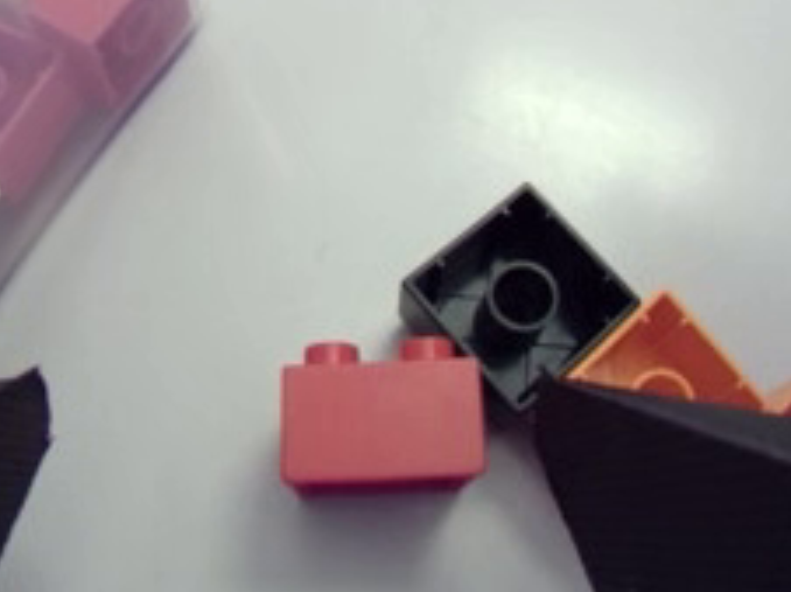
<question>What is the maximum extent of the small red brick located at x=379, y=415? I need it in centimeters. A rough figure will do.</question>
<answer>around 3 cm</answer>
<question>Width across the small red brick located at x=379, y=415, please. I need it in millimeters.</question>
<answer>around 20 mm</answer>
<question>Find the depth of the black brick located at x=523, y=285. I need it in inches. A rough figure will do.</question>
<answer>around 5 in</answer>
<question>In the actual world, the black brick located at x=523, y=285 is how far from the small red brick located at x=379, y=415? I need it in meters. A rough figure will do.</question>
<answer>around 0.04 m</answer>
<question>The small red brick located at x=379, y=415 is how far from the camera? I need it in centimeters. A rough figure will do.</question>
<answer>around 12 cm</answer>
